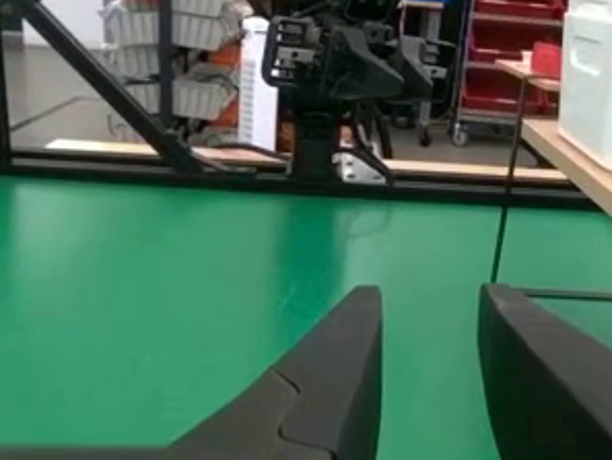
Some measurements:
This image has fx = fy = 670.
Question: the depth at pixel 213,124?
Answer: 280 cm.

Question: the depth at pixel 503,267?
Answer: 58 cm.

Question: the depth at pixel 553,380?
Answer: 7 cm.

